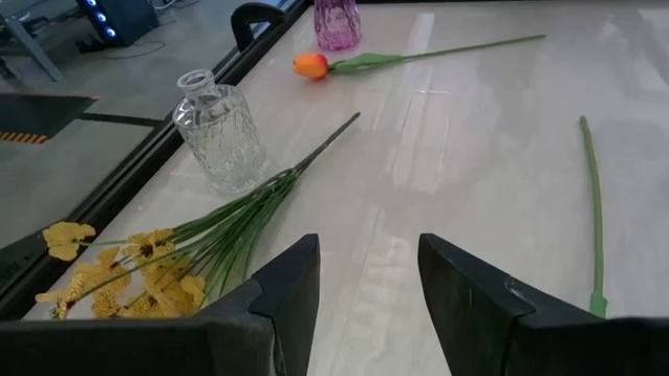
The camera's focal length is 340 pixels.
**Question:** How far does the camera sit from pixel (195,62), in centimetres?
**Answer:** About 252.3 centimetres.

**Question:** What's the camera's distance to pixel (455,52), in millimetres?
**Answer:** About 446 millimetres.

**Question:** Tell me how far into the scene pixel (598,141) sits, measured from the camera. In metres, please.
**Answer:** About 0.306 metres.

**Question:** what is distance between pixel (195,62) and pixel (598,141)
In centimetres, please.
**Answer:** About 270.6 centimetres.

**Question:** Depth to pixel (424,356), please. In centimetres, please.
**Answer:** About 20.9 centimetres.

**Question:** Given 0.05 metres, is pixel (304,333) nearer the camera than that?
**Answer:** No.

